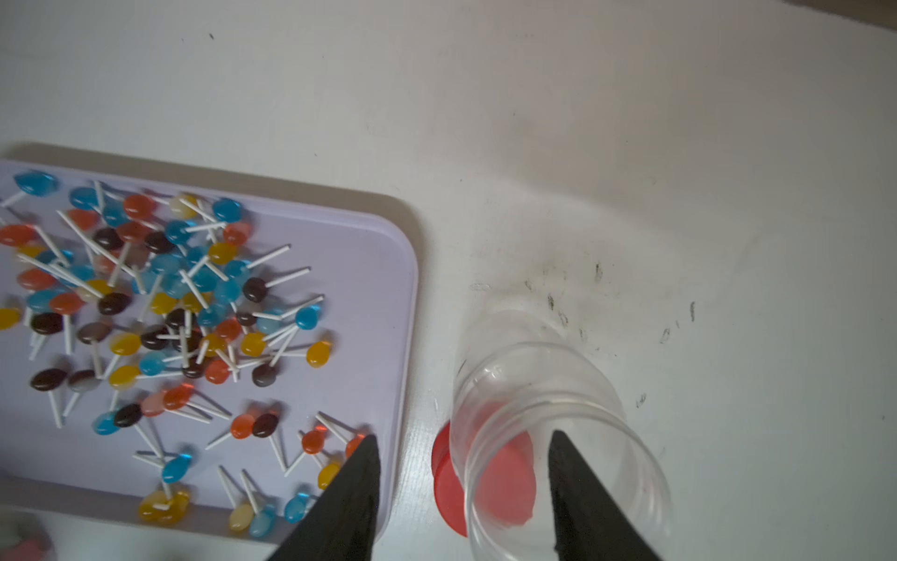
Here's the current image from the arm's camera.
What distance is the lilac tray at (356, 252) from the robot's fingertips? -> The gap is 15.0 centimeters.
